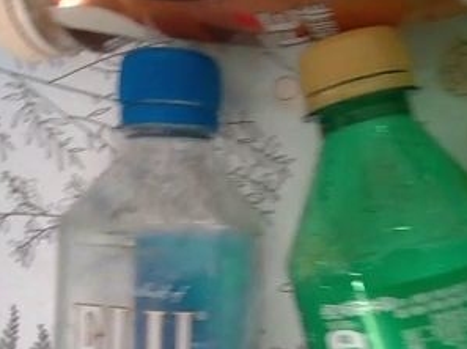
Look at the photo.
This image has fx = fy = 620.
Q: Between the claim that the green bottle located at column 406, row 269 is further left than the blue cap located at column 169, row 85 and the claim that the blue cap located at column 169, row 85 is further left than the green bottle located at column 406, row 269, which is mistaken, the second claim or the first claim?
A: the first claim
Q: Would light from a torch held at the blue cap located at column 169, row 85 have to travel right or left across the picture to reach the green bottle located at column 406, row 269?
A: right
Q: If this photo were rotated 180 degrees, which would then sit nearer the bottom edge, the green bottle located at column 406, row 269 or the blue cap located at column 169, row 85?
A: the blue cap
